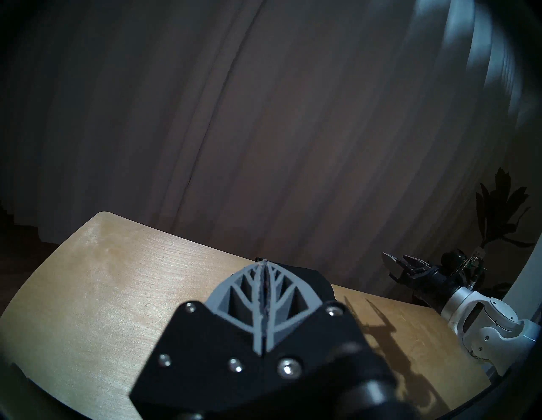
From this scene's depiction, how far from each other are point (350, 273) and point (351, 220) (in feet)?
1.245

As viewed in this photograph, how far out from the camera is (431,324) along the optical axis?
0.595 metres

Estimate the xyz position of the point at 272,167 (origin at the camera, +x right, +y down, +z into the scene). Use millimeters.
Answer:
(25, -196, 981)

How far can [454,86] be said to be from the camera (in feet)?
2.886

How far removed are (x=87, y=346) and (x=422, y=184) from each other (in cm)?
143.1

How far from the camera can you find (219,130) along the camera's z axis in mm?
877

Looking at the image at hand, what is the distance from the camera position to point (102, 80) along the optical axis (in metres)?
0.710

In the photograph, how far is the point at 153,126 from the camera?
0.823 m

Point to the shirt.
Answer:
[311,279]

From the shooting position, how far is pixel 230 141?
35.54 inches

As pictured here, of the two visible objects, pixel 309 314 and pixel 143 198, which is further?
pixel 143 198

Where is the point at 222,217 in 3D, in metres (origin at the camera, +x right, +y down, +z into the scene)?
(-0.229, 0.045, 1.046)

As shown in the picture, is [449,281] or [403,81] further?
[403,81]

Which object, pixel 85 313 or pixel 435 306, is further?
pixel 435 306

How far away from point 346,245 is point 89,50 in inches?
63.29

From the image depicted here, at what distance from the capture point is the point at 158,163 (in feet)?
2.904

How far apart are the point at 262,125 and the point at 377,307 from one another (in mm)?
815

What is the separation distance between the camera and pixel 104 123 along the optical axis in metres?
0.781
